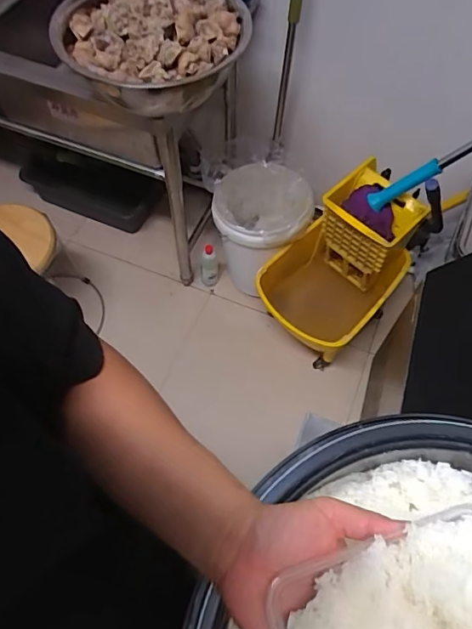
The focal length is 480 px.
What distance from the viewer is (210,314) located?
1846mm

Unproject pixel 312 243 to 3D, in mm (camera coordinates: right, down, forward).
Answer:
(274, -254, 1715)

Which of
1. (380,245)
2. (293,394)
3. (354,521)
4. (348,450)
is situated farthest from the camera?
(293,394)

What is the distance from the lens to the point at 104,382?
0.393 meters

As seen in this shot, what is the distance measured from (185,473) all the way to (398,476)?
24.0cm

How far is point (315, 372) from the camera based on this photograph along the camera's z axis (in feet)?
5.595

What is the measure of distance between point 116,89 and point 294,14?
57.2 centimetres

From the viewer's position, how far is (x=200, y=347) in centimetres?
186.3

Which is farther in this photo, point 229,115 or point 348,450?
point 229,115

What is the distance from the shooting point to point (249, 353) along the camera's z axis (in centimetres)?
181.4

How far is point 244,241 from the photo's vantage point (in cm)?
150.9

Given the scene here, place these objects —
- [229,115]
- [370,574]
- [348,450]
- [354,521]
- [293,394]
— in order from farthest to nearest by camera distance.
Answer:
[293,394], [229,115], [348,450], [354,521], [370,574]

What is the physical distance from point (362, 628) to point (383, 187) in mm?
1265

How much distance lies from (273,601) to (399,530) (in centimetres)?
9.4

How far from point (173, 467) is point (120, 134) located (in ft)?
3.758

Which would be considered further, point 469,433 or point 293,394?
point 293,394

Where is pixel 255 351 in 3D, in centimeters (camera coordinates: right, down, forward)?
(7.4, 13.8, 180.7)

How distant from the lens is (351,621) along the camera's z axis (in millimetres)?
280

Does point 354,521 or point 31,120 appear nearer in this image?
point 354,521

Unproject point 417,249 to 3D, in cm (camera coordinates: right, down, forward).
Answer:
(72.2, -25.9, 190.1)

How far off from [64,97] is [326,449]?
3.519ft

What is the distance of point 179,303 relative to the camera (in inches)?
73.08

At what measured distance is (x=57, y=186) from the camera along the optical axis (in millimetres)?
1916
